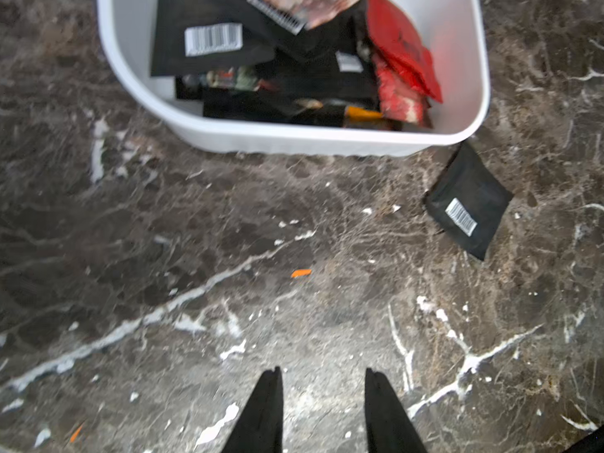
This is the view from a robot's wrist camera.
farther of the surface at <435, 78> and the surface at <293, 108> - the surface at <435, 78>
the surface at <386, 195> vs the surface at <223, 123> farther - the surface at <386, 195>
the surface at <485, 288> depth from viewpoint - 0.253 meters
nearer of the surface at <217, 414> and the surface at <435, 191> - the surface at <217, 414>
